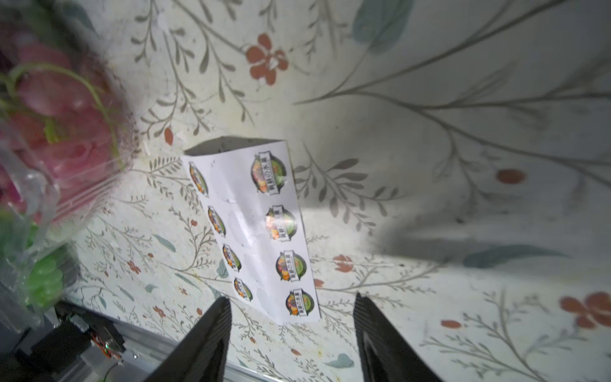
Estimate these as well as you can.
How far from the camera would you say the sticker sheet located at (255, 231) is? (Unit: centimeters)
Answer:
13.7
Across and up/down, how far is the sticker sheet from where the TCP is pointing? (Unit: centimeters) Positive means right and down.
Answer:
[-2.7, -0.3]
